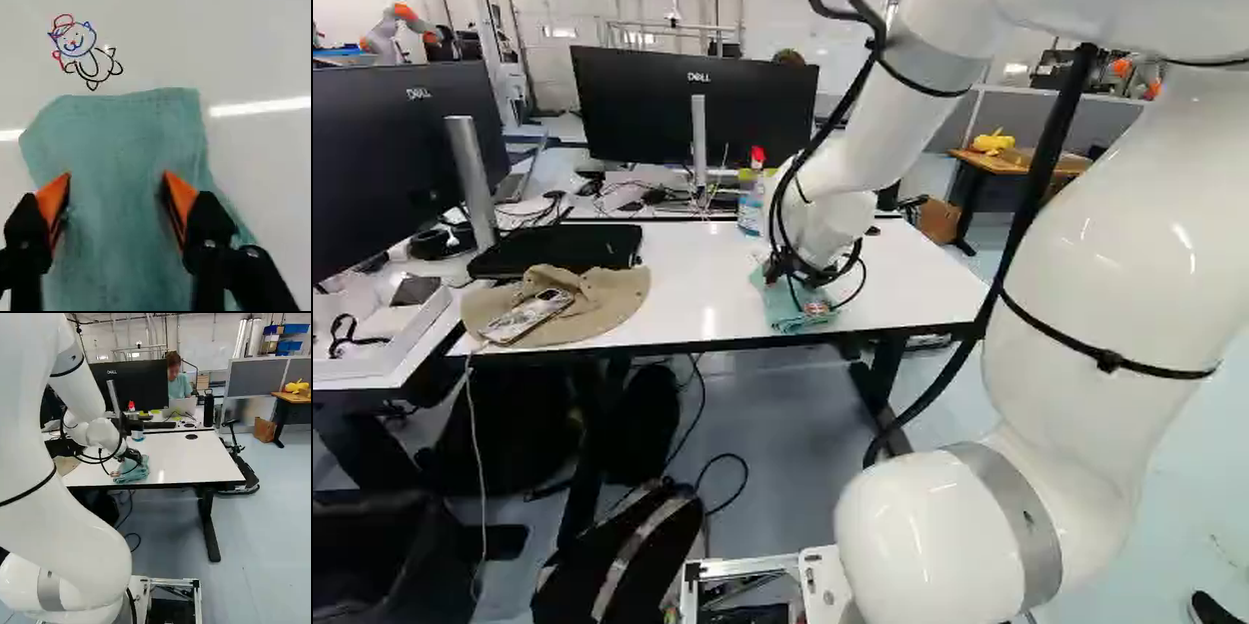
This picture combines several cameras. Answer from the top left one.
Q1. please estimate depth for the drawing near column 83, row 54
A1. 25.2 cm.

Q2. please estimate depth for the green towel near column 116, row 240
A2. 17.9 cm.

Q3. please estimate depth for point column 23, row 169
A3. 21.3 cm.

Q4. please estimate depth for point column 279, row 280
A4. 11.8 cm.

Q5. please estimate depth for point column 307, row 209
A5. 21.8 cm.

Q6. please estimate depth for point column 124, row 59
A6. 25.2 cm.

